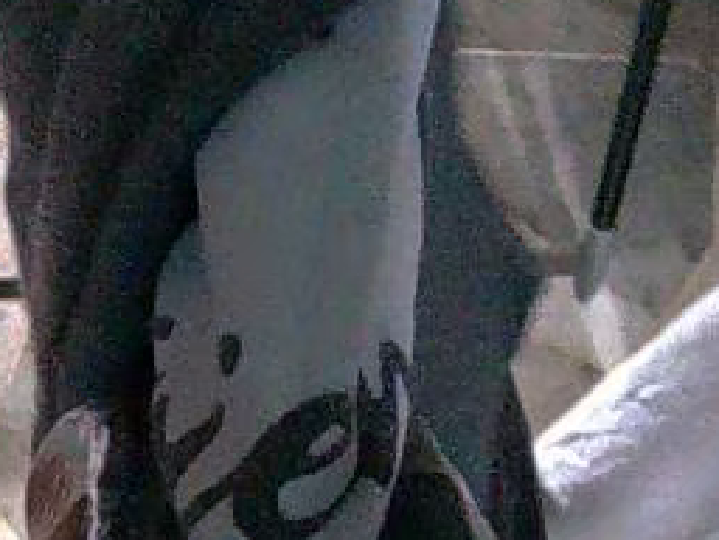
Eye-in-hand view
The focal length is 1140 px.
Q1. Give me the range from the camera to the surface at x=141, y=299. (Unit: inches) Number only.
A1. 3.0

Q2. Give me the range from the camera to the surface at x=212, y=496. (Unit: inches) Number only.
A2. 2.6

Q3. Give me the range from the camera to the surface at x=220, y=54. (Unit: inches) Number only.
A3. 2.7

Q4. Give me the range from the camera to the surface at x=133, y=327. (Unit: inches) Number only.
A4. 3.1

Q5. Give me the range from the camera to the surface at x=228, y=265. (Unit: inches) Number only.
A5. 2.7

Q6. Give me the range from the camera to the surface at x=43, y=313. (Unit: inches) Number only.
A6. 3.3

